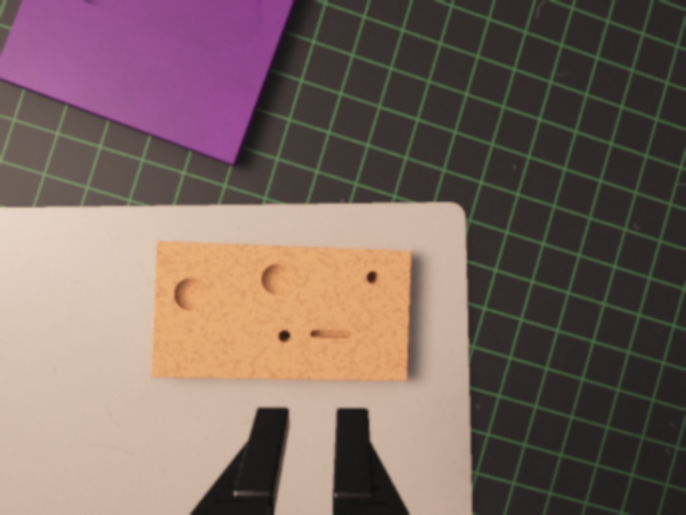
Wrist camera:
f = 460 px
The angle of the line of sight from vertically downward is 5°.
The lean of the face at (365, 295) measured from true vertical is 90°.
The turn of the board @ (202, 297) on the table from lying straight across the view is 2°.
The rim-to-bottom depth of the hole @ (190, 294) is 0.4 cm.
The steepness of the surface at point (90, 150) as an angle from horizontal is 0°.
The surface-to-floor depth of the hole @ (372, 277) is 1.0 cm.
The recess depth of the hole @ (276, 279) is 0.4 cm.
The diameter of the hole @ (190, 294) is 1.7 cm.
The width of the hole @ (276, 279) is 1.6 cm.
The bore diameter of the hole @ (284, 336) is 0.7 cm.
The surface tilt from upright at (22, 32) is 90°.
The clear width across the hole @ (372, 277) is 0.7 cm.
